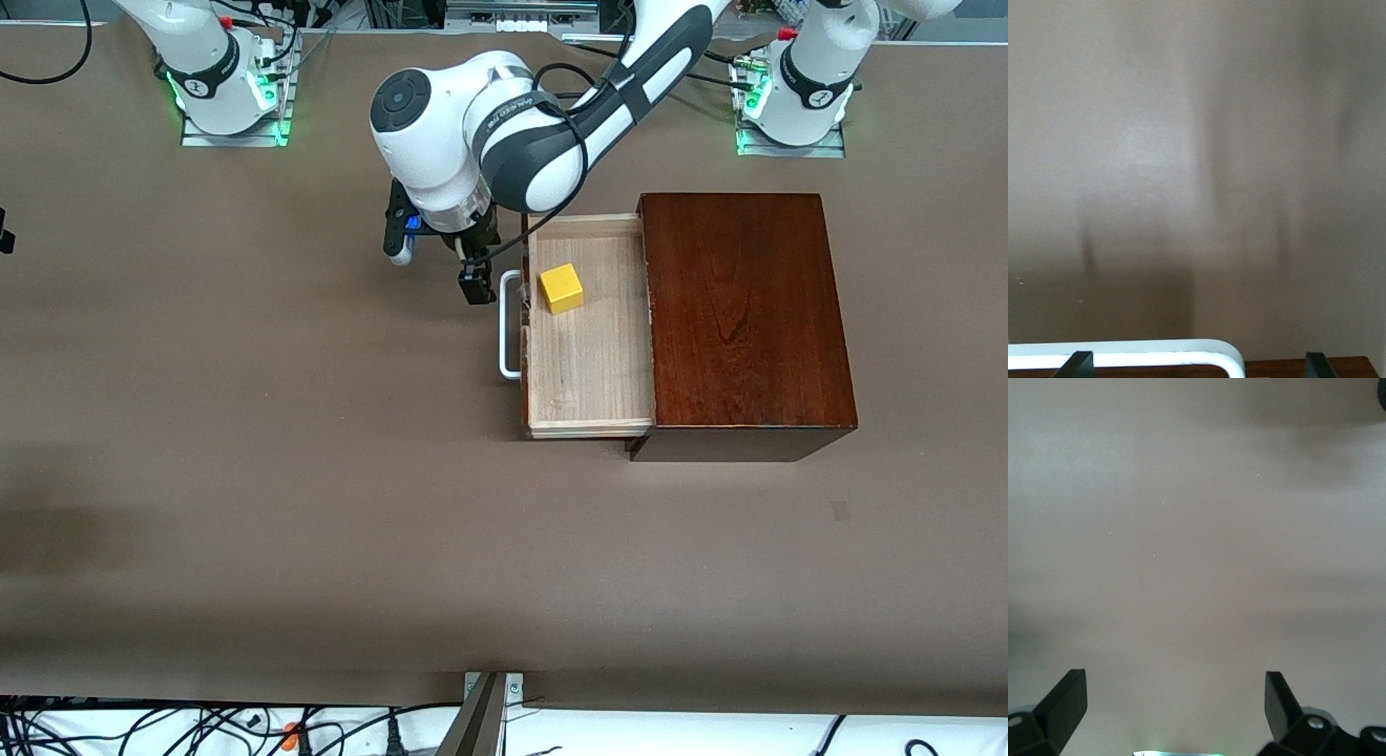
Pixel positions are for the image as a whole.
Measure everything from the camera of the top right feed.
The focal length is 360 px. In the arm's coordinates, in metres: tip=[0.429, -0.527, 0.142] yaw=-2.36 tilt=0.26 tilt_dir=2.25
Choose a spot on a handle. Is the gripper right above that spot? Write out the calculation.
Handle: at (1146, 353)
Spot straight below the gripper: (1215, 240)
Offset right in the image ≈ -0.030 m
Offset up in the image ≈ -0.009 m
Image right, in the arm's axes = (cos(yaw), sin(yaw)) = (cos(-2.36), sin(-2.36)) = (-0.710, -0.704)
Image up, in the arm's axes = (-sin(yaw), cos(yaw)) = (0.704, -0.710)
Move = offset right × image right + offset up × image up = -0.030 × (-0.710, -0.704) + (-0.009) × (0.704, -0.710) = (0.015, 0.028) m
Target = tip + move = (0.429, -0.527) + (0.015, 0.028) = (0.444, -0.499) m
Length of the move = √(0.015² + 0.028²) = 0.032 m
Lined up (within 0.02 m)? 0.032 ≥ 0.02, so no
